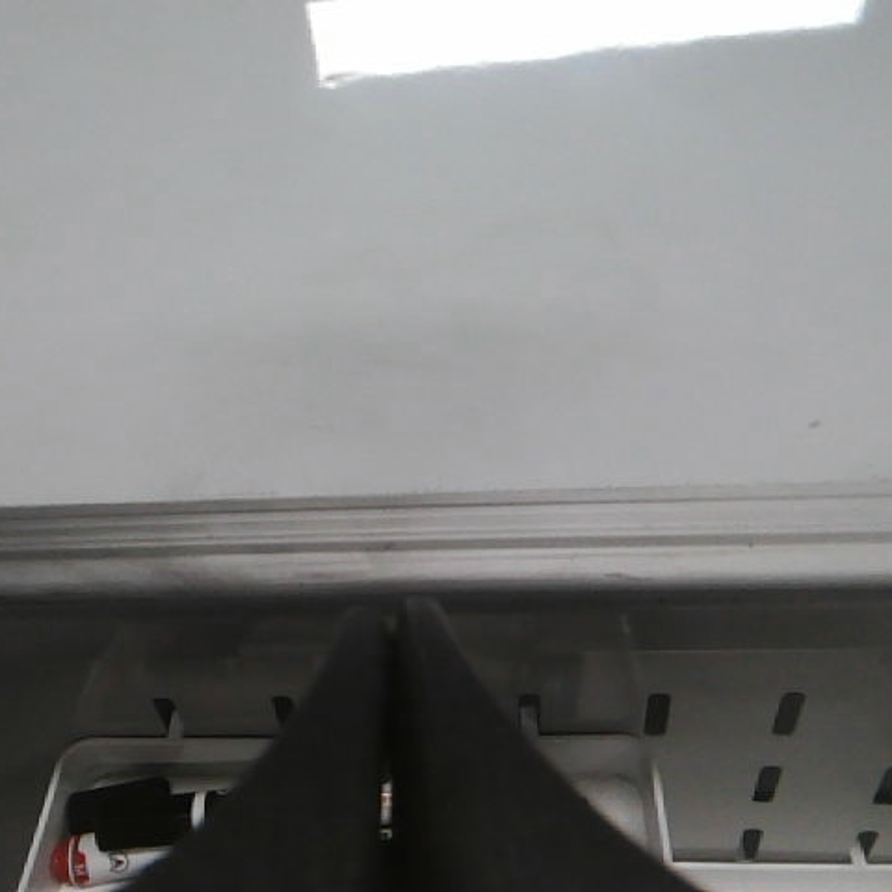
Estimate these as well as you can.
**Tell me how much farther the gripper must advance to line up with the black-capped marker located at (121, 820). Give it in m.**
0.137 metres

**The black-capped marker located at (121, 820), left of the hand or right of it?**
Left

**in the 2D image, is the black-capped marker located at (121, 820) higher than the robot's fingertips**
No

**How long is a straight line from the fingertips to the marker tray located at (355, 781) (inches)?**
1.7 inches

